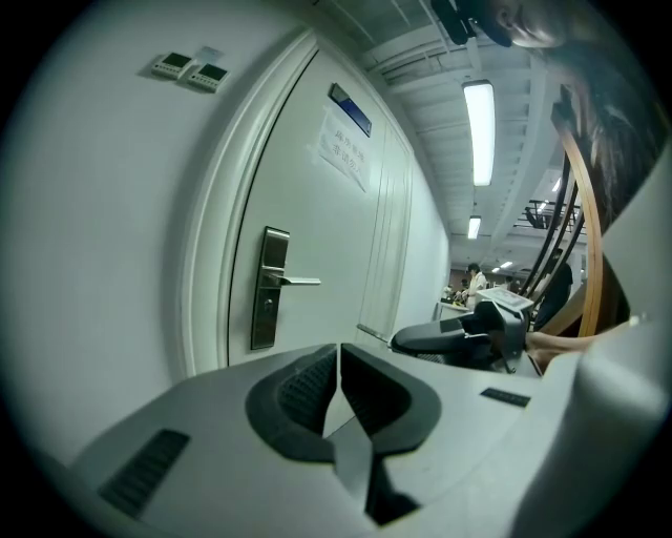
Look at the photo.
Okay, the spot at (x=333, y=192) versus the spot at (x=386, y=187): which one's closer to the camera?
spot at (x=333, y=192)

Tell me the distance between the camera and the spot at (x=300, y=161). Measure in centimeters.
40

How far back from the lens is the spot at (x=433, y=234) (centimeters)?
178

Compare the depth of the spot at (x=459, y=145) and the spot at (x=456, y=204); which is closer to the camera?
spot at (x=459, y=145)

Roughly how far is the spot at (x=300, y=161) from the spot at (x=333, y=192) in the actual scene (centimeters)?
15

